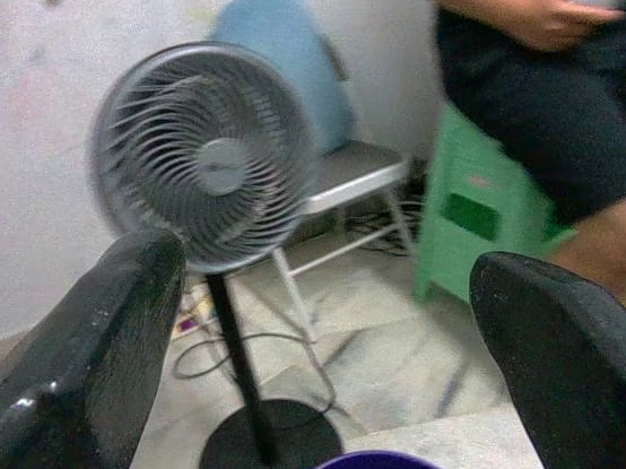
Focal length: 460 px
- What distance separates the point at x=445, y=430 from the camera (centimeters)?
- 92.8 cm
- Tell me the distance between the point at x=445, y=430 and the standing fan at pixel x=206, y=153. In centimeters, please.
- 74.9 cm
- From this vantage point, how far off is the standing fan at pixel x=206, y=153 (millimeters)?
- 509 mm
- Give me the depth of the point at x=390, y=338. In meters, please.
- 1.153 m
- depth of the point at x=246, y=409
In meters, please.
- 0.806 m
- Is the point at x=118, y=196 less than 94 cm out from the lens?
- yes
